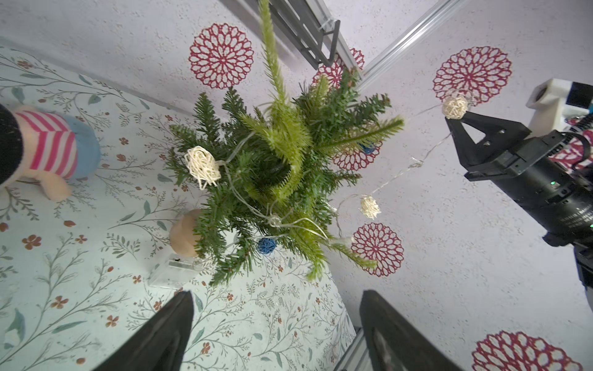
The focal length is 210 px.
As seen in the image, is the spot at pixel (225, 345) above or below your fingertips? below
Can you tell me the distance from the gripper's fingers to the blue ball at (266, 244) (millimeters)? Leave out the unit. 221
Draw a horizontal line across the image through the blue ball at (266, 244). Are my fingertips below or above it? below
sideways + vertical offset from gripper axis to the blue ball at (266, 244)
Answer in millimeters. left 23, down 129
